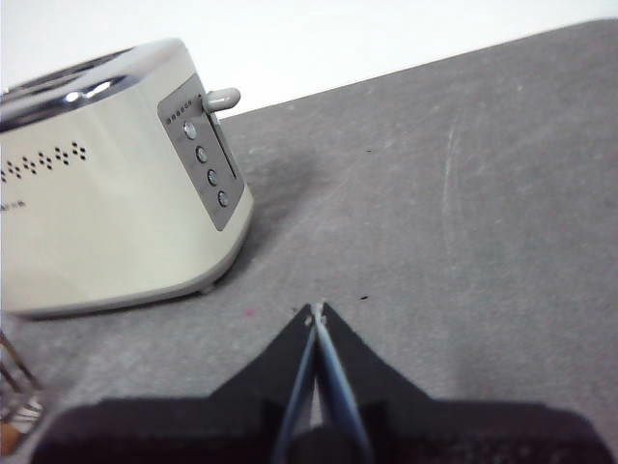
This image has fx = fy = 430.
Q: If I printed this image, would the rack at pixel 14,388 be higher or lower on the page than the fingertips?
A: Lower.
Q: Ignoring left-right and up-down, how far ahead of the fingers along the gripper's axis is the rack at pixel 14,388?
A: 16.8 cm.
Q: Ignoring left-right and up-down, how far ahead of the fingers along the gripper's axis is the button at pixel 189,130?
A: 23.8 cm.
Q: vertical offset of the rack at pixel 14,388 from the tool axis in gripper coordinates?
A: Down: 16.5 cm.
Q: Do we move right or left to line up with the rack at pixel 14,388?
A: Left.
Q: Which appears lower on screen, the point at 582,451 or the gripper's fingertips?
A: The point at 582,451.
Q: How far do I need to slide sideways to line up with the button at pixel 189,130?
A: Left: 9.8 cm.
